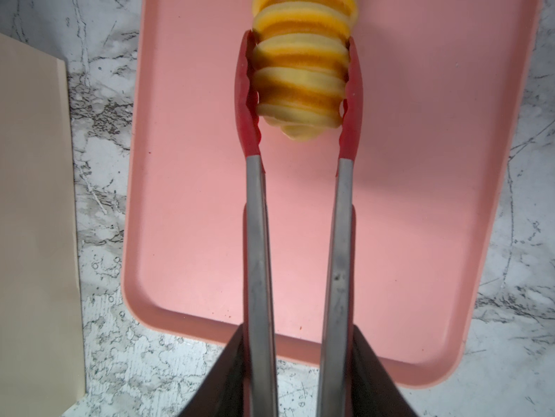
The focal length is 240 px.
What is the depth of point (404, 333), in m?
0.186
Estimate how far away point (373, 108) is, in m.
0.174
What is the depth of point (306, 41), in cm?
12.3
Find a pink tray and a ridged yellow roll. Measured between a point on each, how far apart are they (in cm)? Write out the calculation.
Pink tray: at (443, 53), depth ≈ 16.7 cm
Ridged yellow roll: at (303, 31), depth ≈ 12.6 cm
Difference in the image plane ≈ 10.1 cm
Depth difference = 16.7 − 12.6 = 4.1 cm
Total distance = √(difference in the image plane² + depth difference²) = √(10.1² + 4.1²) = 10.9 cm
